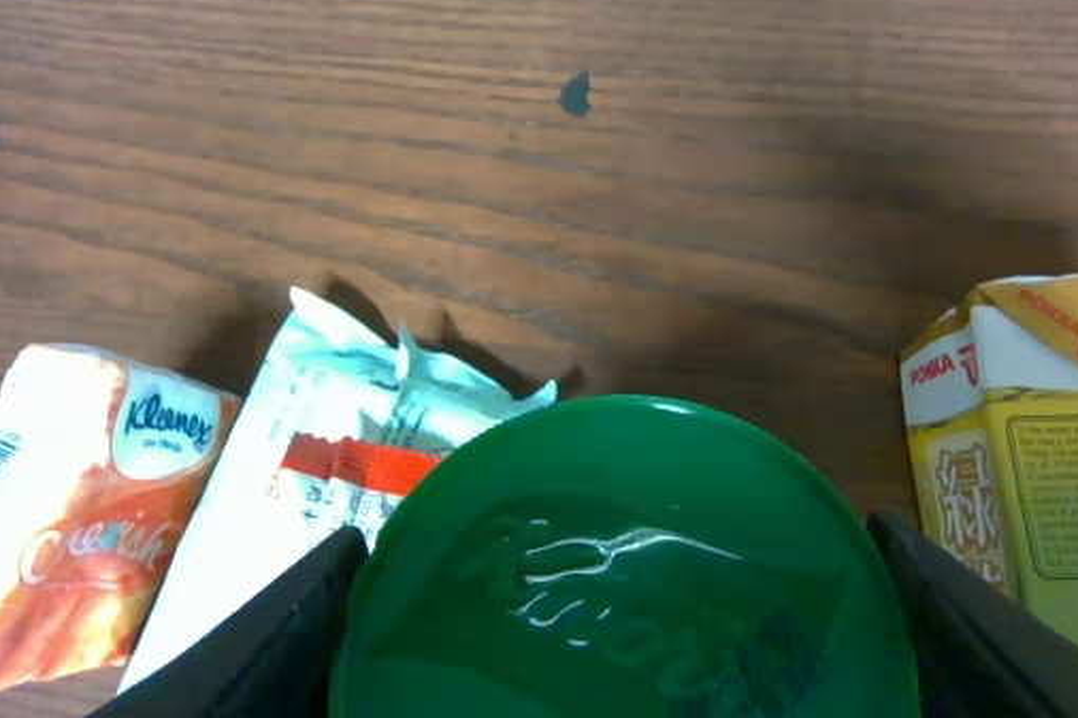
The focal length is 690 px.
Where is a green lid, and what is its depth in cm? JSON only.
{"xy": [623, 569], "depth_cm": 7.6}
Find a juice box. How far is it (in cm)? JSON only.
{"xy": [1068, 454], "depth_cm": 12.4}
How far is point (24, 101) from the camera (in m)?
0.236
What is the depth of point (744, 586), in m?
0.075
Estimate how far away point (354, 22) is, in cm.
23.3
